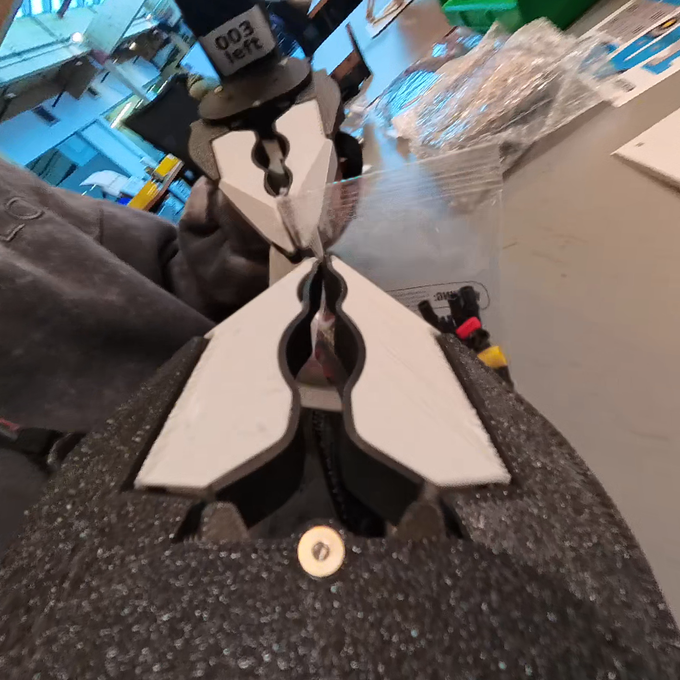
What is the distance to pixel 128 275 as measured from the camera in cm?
31.5

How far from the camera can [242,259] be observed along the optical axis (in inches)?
12.71

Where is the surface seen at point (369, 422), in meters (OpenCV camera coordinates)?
(0.005, 0.015, 0.076)

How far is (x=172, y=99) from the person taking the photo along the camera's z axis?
1217 mm

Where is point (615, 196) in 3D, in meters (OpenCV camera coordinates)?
(0.157, -0.084, 0.224)

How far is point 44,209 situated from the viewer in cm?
31.2

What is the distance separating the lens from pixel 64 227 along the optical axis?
12.10 inches

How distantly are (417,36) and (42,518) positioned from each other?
2.774 ft

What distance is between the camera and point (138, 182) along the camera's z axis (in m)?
3.433

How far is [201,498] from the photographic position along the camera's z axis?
6.5cm

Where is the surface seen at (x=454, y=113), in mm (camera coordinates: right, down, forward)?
(91, -184, 301)

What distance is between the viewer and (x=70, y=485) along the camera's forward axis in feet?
0.212

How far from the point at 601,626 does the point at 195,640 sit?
0.046 metres

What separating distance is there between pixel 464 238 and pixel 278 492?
0.108 metres

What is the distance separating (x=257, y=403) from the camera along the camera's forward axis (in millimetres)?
79

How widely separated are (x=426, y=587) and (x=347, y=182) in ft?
0.398
